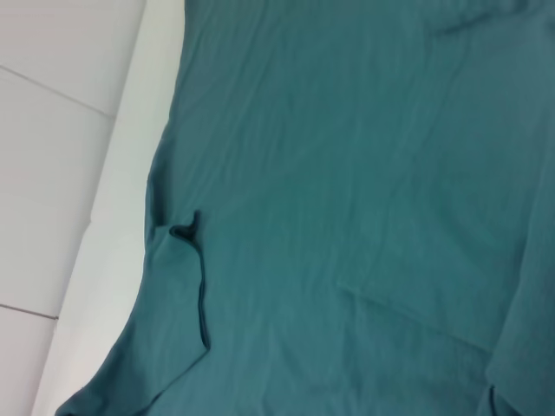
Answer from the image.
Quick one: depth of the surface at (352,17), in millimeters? Roughly 422 mm.
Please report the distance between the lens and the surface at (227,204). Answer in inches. I'd say 19.4 in.
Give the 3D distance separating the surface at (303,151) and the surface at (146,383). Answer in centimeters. The distance is about 27.0 cm.
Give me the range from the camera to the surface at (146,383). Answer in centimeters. The depth is 49.9 cm.
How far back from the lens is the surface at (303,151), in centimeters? Approximately 41.2 cm.
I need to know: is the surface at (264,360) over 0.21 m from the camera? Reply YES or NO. YES
